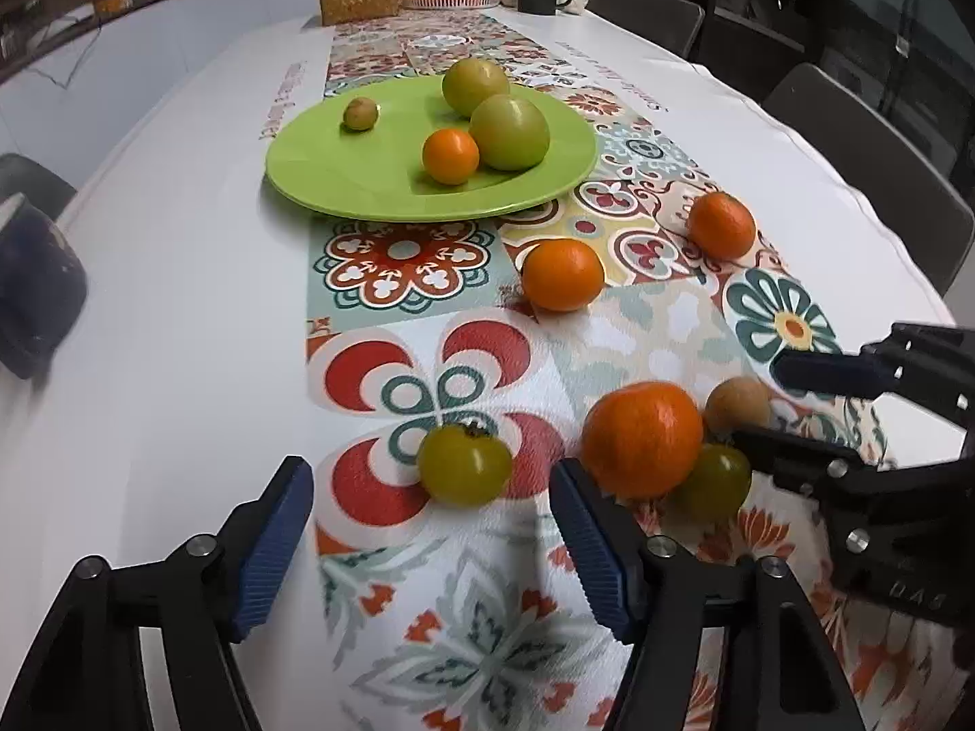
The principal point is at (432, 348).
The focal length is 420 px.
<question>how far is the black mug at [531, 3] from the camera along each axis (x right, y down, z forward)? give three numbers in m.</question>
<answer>(0.207, -0.720, 0.616)</answer>
